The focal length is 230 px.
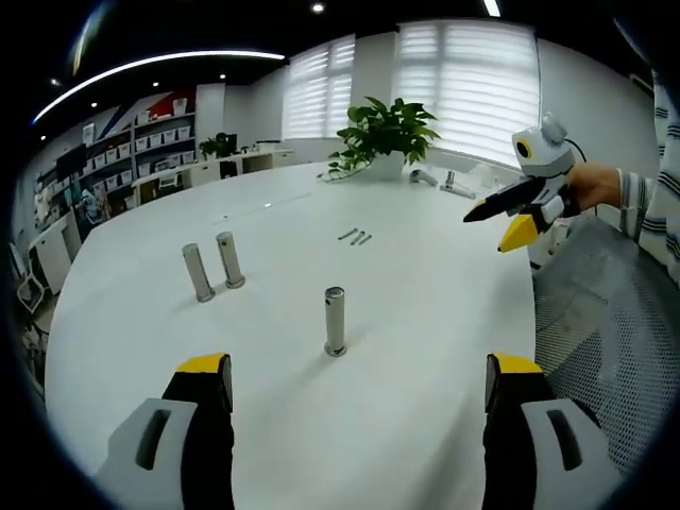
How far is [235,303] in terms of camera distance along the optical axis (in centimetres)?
21.9

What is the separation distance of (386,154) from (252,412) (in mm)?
856

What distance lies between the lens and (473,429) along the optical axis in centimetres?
11.4

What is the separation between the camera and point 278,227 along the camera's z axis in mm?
400

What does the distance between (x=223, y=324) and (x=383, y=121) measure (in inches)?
34.42

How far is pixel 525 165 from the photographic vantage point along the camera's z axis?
0.219 m

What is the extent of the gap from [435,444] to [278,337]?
15.8 cm

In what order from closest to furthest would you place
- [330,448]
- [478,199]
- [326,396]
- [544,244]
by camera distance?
[330,448] → [326,396] → [478,199] → [544,244]

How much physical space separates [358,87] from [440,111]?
1228 mm

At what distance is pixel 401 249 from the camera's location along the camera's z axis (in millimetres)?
353

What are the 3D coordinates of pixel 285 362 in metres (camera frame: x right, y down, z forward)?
(-0.058, 0.085, 0.165)

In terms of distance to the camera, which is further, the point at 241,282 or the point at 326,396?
the point at 241,282

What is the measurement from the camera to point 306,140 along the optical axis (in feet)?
11.029

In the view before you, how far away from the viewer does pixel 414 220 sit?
0.476m

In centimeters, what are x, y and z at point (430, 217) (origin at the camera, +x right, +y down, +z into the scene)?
(17.7, -10.1, 50.6)

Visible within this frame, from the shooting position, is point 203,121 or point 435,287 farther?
point 203,121

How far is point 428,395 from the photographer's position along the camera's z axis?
0.145m

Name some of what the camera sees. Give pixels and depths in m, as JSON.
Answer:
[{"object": "blinds", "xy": [466, 85], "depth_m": 1.657}]
